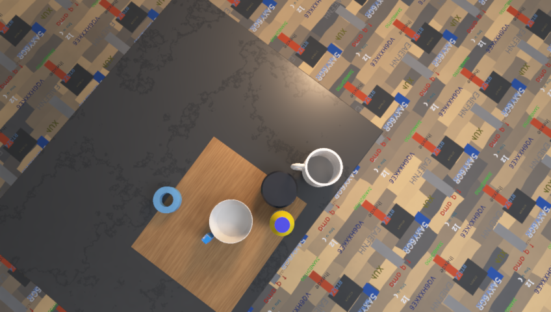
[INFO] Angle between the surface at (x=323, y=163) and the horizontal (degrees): 0°
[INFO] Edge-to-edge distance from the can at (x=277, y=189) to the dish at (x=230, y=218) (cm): 3.9 centimeters
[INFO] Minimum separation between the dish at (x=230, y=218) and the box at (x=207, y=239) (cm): 0.7 centimeters
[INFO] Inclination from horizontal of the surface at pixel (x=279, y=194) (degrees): 0°
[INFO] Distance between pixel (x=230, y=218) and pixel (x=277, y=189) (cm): 12.9 centimeters
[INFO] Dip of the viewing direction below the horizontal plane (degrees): 83°
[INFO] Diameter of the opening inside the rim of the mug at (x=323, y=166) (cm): 7.0 centimeters
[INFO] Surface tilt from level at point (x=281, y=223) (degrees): 0°
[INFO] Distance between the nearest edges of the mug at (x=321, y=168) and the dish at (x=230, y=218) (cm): 13.1 centimeters
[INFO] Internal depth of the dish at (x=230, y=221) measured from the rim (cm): 3.5 centimeters
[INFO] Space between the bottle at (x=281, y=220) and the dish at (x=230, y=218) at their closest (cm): 3.8 centimeters
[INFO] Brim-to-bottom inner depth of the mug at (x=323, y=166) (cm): 9.3 centimeters
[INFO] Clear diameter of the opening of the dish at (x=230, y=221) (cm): 9.4 centimeters
